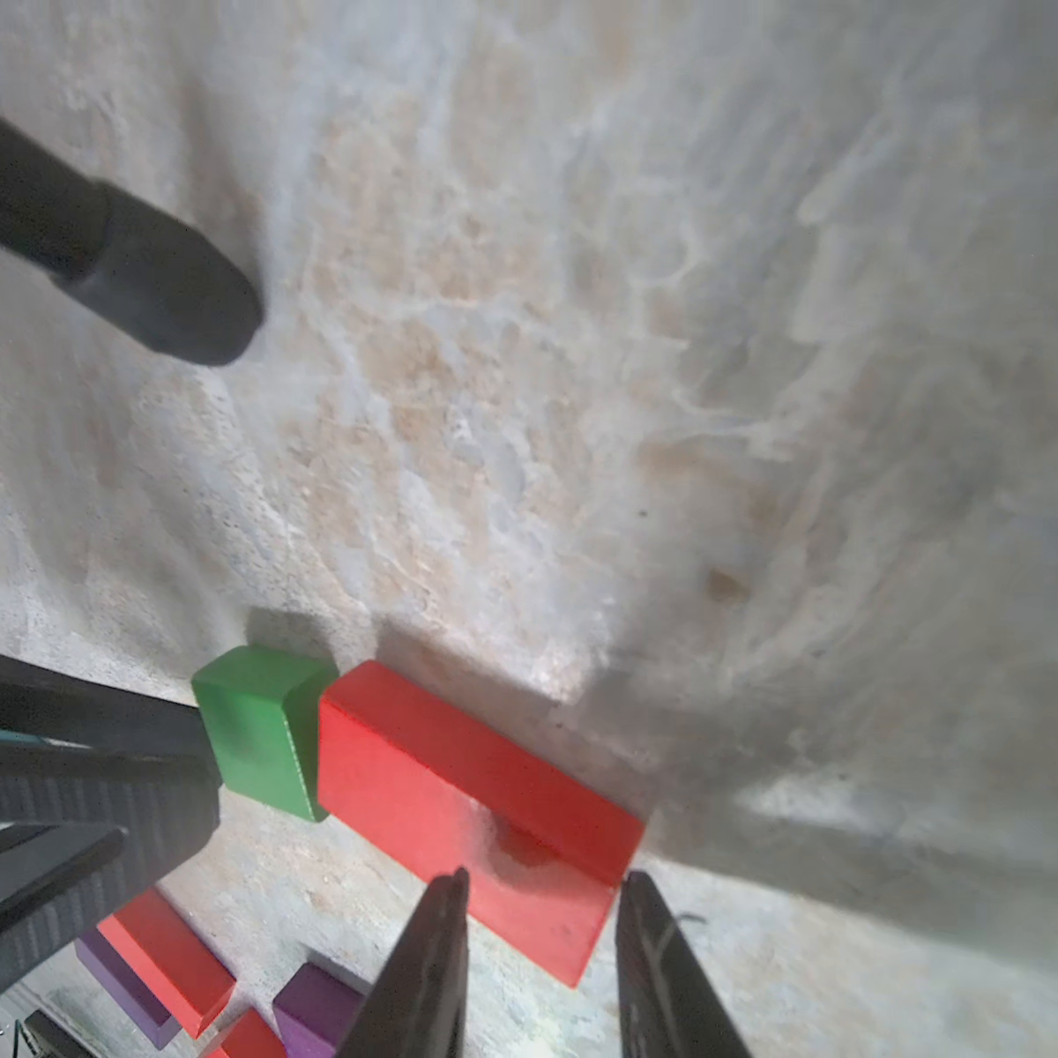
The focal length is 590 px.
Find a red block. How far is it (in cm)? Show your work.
Location: (425, 780)
Endpoints: (320, 728), (610, 906)
Size in the image = √((610 − 320)² + (906 − 728)²) = 340 px
Actual size ≈ 6.1 cm
Depth = focal length × actual size ÷ size in the image = 590 × 6.1 ÷ 340 = 10.6 cm
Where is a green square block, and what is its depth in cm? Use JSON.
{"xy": [260, 689], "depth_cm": 12.2}
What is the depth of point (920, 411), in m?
0.065
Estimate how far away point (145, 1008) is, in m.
0.263
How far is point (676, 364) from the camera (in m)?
0.076
